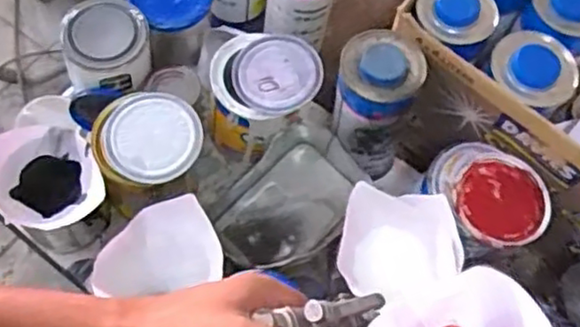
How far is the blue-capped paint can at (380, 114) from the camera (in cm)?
72.2
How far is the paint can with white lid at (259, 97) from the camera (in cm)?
75.6
